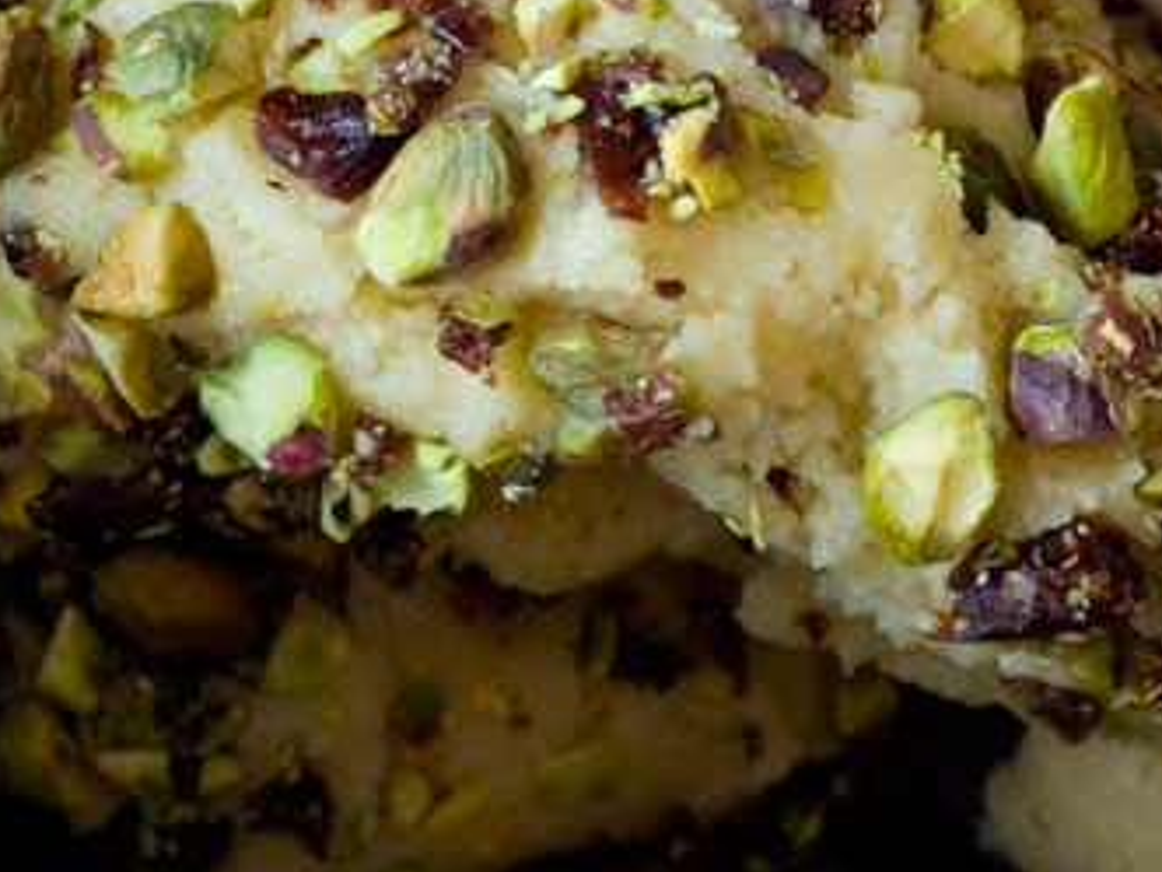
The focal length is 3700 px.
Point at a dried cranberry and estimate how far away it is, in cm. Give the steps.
Pixel: (1041, 586)
Edges: (936, 625), (1139, 565)
Size in pixels = √((1139 - 936)² + (625 - 565)²) = 212 px
True size ≈ 1.3 cm
Distance from the camera = focal length × true size / size in pixels = 3700 × 1.3 / 212 = 22.7 cm
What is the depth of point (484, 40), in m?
0.238
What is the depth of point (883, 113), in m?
0.238
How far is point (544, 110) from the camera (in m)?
0.232
